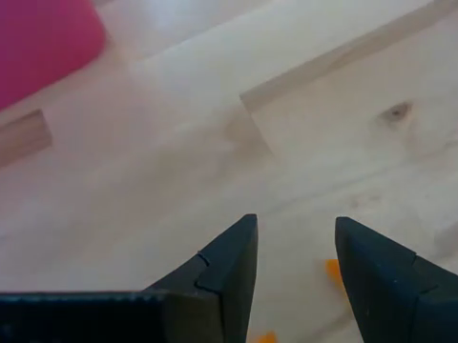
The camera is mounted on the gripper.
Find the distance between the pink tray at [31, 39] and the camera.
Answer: 13.8 cm
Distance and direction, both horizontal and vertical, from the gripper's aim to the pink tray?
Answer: Left: 11.8 cm, then up: 6.6 cm
